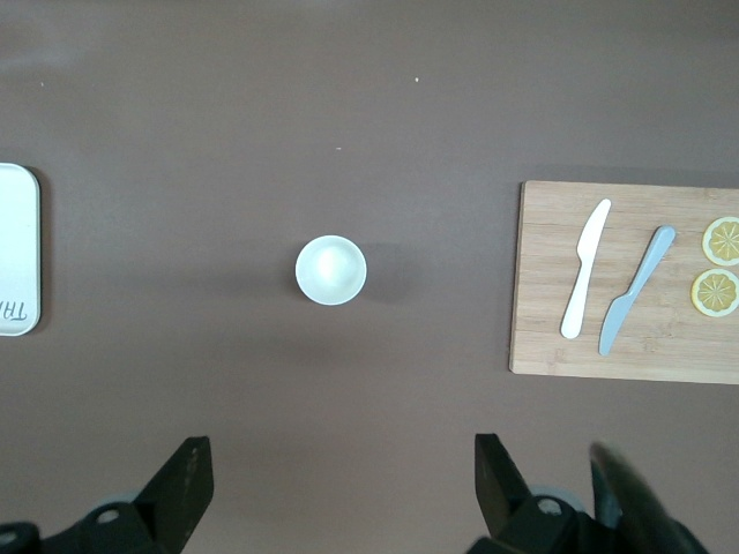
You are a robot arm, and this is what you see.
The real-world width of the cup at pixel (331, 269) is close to 8cm.
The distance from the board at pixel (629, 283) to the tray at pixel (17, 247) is 78cm.
